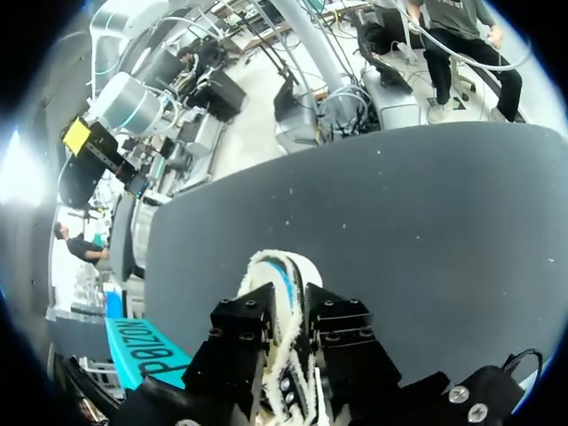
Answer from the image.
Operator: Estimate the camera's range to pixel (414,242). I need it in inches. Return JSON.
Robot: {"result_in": 6.2}
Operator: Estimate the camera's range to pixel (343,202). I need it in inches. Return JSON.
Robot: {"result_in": 8.3}
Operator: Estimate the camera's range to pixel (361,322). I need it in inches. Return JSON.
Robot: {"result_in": 2.9}
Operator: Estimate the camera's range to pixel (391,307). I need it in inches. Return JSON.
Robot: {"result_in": 6.0}
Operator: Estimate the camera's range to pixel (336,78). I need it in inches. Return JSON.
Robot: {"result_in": 27.9}
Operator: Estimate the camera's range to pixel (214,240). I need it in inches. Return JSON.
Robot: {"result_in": 12.0}
